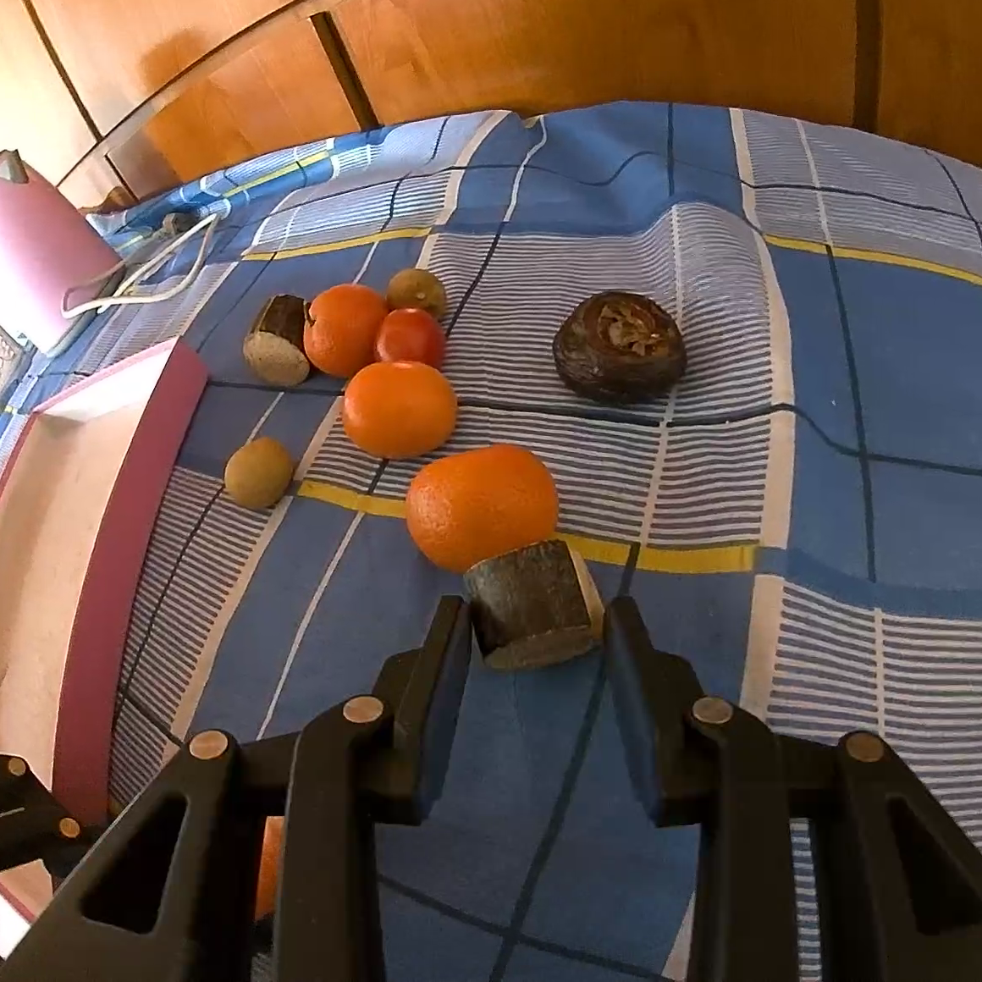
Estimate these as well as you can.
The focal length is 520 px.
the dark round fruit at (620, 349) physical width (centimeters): 4.2
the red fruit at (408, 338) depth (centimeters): 18.3
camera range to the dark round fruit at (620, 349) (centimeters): 15.8
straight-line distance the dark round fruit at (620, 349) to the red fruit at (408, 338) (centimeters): 7.8
